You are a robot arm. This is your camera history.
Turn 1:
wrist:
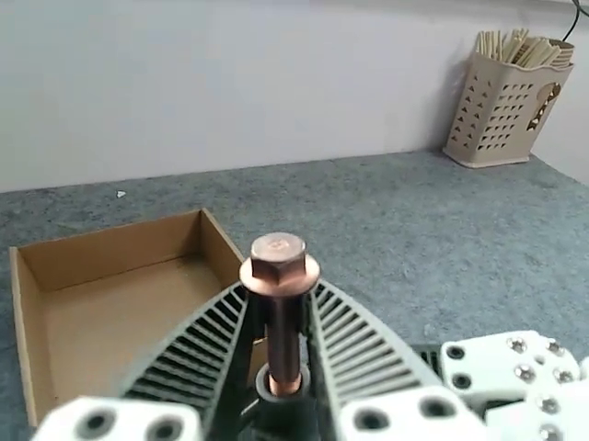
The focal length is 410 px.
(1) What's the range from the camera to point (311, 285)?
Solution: around 11.7 cm
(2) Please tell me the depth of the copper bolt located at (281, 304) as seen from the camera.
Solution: around 11.4 cm
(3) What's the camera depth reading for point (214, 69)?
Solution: around 46.3 cm
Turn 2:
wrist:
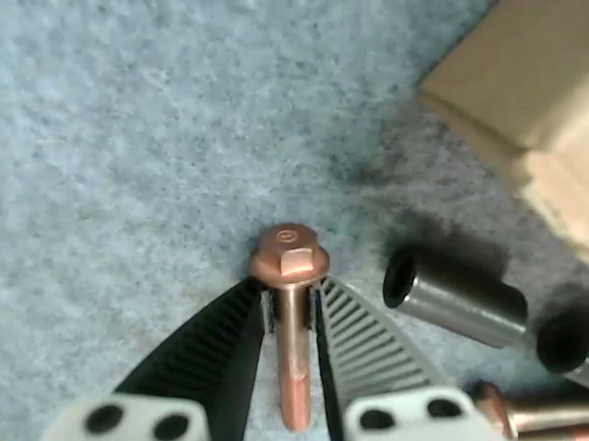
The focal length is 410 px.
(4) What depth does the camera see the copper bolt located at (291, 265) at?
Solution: around 10.7 cm
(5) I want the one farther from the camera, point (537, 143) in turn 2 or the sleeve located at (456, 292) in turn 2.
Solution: the sleeve located at (456, 292) in turn 2
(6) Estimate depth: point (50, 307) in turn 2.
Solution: around 12.8 cm
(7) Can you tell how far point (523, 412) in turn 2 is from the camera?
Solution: around 13.2 cm
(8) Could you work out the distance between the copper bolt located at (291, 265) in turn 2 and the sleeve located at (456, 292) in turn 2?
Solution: around 4.3 cm
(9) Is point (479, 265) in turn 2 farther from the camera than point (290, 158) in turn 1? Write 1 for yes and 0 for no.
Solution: 0
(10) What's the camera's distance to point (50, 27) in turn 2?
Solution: around 9.7 cm
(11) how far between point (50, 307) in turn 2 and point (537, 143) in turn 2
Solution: around 13.5 cm
